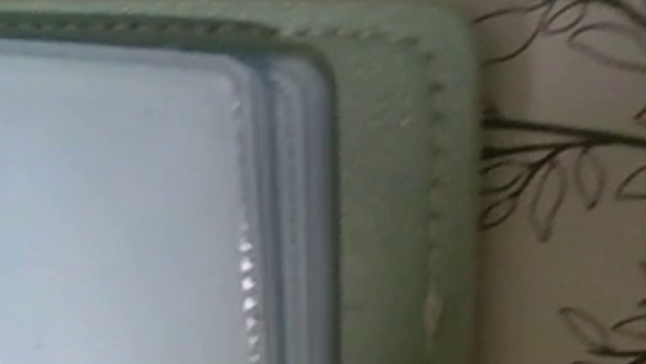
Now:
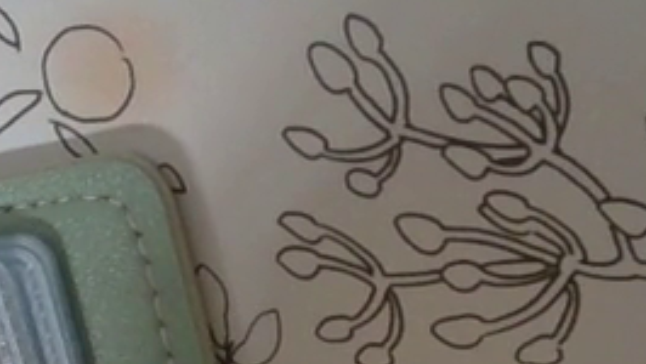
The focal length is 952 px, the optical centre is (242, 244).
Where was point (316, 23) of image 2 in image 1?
out of view
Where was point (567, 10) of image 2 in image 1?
out of view
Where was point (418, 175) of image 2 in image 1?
out of view
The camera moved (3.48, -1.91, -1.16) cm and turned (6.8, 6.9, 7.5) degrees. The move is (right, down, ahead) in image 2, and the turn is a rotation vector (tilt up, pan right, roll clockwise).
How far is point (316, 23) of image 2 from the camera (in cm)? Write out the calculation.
Match in image 1: out of view, so can't triangulate
Depth ≈ 7.7 cm
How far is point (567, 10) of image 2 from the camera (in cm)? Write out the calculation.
Match in image 1: out of view, so can't triangulate
Depth ≈ 7.0 cm
